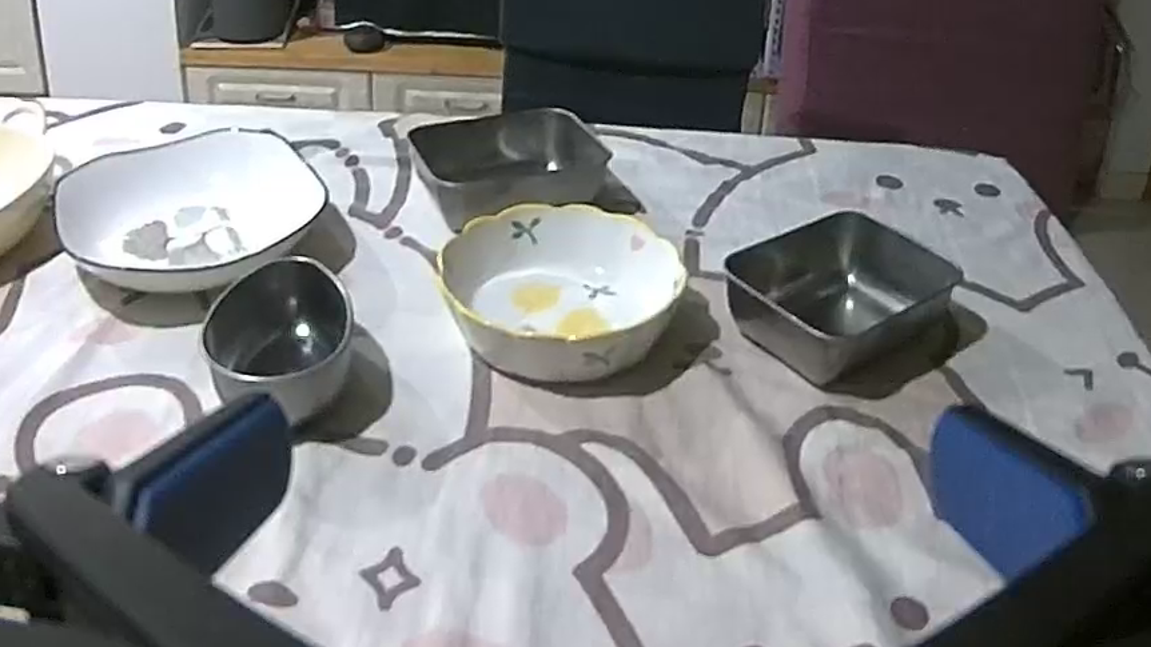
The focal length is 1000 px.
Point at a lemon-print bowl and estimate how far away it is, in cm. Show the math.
Position in the image: (557, 295)
Edges: (443, 293), (682, 293)
Apparent size = 682 - 443 = 239 px
Physical size ~ 14.4 cm
Depth = focal length * physical size / apparent size = 1000 * 14.4 / 239 = 60.3 cm
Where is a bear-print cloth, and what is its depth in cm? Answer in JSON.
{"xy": [697, 511], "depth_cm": 46.9}
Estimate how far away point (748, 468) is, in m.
0.498
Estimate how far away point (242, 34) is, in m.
2.389
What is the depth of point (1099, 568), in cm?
6.8
